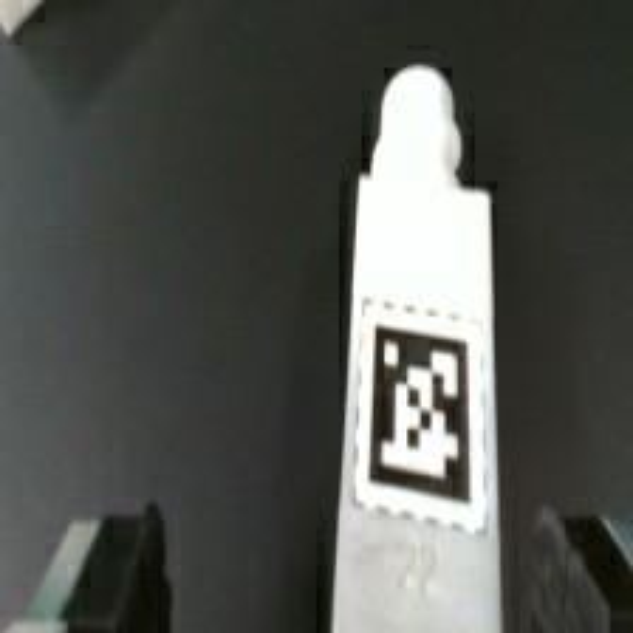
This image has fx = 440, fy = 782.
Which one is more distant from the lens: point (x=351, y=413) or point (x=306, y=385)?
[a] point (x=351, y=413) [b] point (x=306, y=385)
[b] point (x=306, y=385)
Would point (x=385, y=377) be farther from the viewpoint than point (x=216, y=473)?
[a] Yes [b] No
[b] No
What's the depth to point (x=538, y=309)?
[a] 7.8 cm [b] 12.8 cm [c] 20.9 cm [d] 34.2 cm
[b] 12.8 cm
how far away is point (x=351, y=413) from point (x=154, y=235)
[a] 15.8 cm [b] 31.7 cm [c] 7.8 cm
[c] 7.8 cm
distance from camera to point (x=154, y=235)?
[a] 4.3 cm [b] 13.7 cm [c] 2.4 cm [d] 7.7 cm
[b] 13.7 cm
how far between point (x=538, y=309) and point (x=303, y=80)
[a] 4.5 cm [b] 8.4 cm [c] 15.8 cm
[b] 8.4 cm
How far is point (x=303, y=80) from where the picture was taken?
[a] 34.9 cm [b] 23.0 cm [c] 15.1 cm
[c] 15.1 cm
